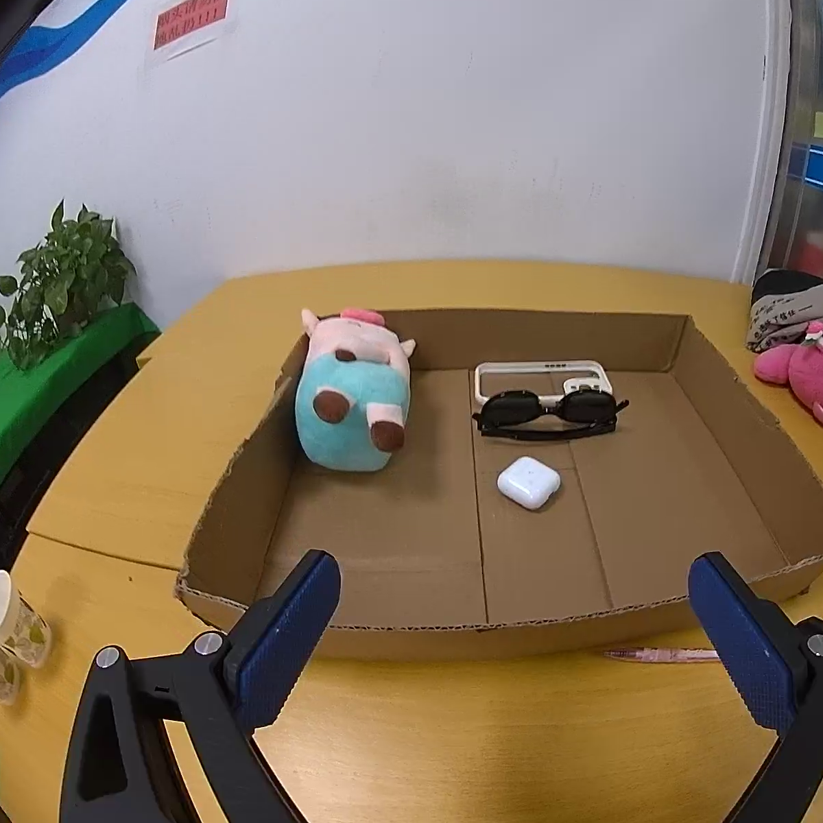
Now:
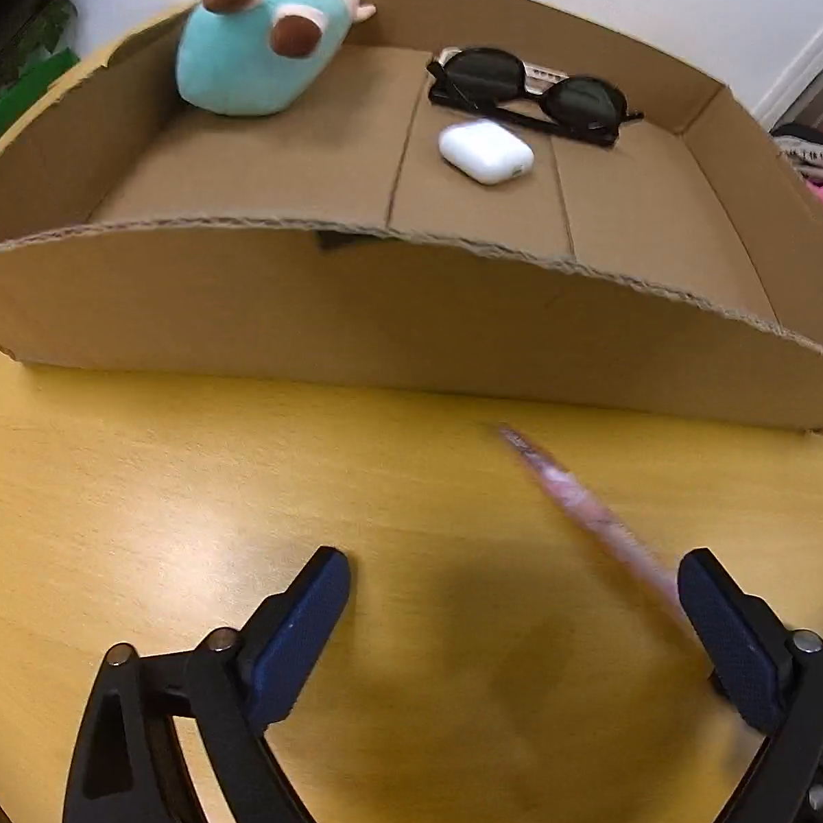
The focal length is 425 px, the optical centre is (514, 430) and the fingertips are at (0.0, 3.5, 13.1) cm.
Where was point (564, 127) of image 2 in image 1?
[576, 432]
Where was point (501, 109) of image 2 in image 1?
[529, 430]
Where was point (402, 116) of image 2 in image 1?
[467, 459]
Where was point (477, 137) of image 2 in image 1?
[521, 475]
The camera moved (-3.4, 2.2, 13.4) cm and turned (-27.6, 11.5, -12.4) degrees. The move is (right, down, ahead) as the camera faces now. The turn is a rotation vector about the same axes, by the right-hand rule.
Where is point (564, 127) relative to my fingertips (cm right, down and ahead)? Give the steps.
In image 1: (576, 432)
Lens distortion: too large to triangulate
Depth by eye ≈ 23.5 cm
Right of the camera ≈ 3.4 cm
Down from the camera ≈ -20.7 cm
Offset = (right, down, depth) − fingertips = (3.4, -20.7, 23.5) − (0.0, 3.5, 13.1) = (3.4, -24.2, 10.4) cm
Would closing now pinch that exact spot? no
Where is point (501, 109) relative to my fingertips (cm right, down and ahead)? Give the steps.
In image 1: (529, 430)
Lens distortion: too large to triangulate
Depth by eye ≈ 22.0 cm
Right of the camera ≈ -0.9 cm
Down from the camera ≈ -21.1 cm
Offset = (right, down, depth) − fingertips = (-0.9, -21.1, 22.0) − (0.0, 3.5, 13.1) = (-0.9, -24.6, 8.9) cm
Would closing now pinch that exact spot? no
